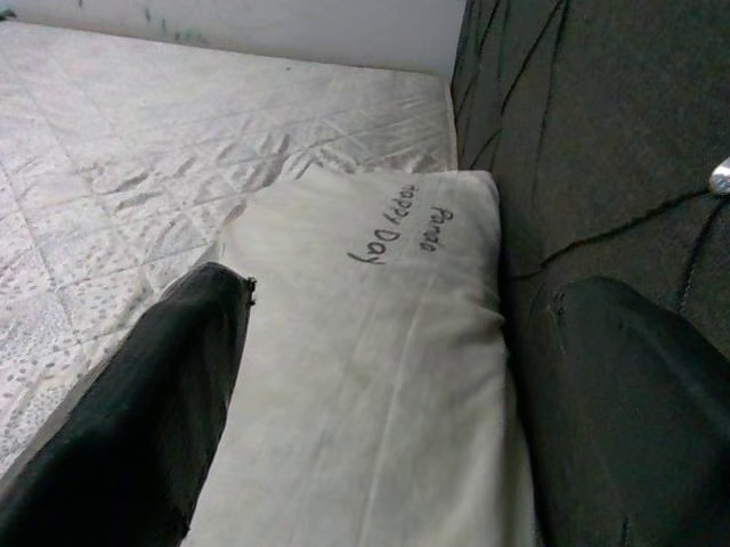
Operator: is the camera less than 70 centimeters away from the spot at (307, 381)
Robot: yes
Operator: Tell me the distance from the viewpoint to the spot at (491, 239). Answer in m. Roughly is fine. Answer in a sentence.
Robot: The range from the camera to the spot at (491, 239) is 0.48 meters.
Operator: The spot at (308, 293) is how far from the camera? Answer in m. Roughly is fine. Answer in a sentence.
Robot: The spot at (308, 293) appears at a camera distance of 0.35 meters.
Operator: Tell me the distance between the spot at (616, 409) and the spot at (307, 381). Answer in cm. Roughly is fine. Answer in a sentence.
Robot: The straight-line distance between the spot at (616, 409) and the spot at (307, 381) is 23 centimeters.
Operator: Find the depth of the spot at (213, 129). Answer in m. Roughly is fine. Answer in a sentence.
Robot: The depth of the spot at (213, 129) is 0.90 meters.
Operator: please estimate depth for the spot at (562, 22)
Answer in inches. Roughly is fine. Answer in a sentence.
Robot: Measured from the camera, the spot at (562, 22) is 16 inches away.
